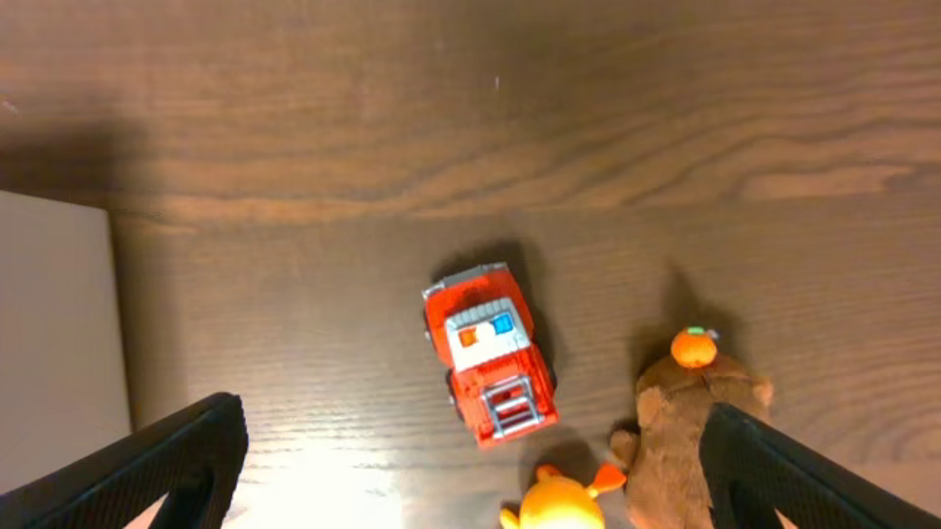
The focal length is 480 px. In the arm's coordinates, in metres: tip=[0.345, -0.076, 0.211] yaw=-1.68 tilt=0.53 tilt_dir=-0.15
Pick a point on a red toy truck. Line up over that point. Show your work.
Red toy truck: pixel (478, 318)
Where the gripper would land: (460, 359)
Error right in the picture ≈ 0.010 m
Error up in the picture ≈ 0.021 m
Picture right, in the arm's axes = (cos(yaw), sin(yaw)) = (cos(-1.68), sin(-1.68)) = (-0.109, -0.994)
Picture up, in the arm's axes = (-sin(yaw), cos(yaw)) = (0.994, -0.109)
Move = error right · picture right + error up · picture up = 0.010 · (-0.109, -0.994) + 0.021 · (0.994, -0.109) = (0.020, -0.012) m
New position = tip + move = (0.345, -0.076) + (0.020, -0.012) = (0.365, -0.088) m
Distance to move = √(0.020² + (-0.012)²) = 0.023 m
Lined up before the move (within 0.02 m)? 0.023 ≥ 0.02, so no
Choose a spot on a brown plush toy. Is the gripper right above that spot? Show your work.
Brown plush toy: pixel (697, 376)
Where the gripper would land: (460, 359)
Error right in the picture ≈ 0.134 m
Error up in the picture ≈ -0.011 m
Picture right, in the arm's axes = (cos(yaw), sin(yaw)) = (cos(-1.68), sin(-1.68)) = (-0.109, -0.994)
Picture up, in the arm's axes = (-sin(yaw), cos(yaw)) = (0.994, -0.109)
Move = error right · picture right + error up · picture up = 0.134 · (-0.109, -0.994) + (-0.011) · (0.994, -0.109) = (-0.026, -0.132) m
New position = tip + move = (0.345, -0.076) + (-0.026, -0.132) = (0.319, -0.208) m
Distance to move = √((-0.026)² + (-0.132)²) = 0.135 m
Lined up (within 0.02 m)? 0.135 ≥ 0.02, so no
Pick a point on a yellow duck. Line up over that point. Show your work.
Yellow duck: pixel (560, 506)
Where the gripper would land: (460, 359)
Error right in the picture ≈ 0.059 m
Error up in the picture ≈ -0.088 m
Picture right, in the arm's axes = (cos(yaw), sin(yaw)) = (cos(-1.68), sin(-1.68)) = (-0.109, -0.994)
Picture up, in the arm's axes = (-sin(yaw), cos(yaw)) = (0.994, -0.109)
Move = error right · picture right + error up · picture up = 0.059 · (-0.109, -0.994) + (-0.088) · (0.994, -0.109) = (-0.094, -0.049) m
New position = tip + move = (0.345, -0.076) + (-0.094, -0.049) = (0.251, -0.125) m
Distance to move = √((-0.094)² + (-0.049)²) = 0.106 m
Lined up before the move (within 0.02 m)? 0.106 ≥ 0.02, so no
